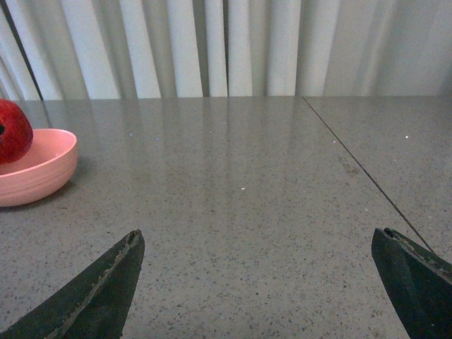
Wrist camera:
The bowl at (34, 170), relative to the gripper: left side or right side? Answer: left
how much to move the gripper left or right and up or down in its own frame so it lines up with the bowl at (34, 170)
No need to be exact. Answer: left: 20 cm and down: 7 cm
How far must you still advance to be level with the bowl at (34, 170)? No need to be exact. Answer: 17 cm
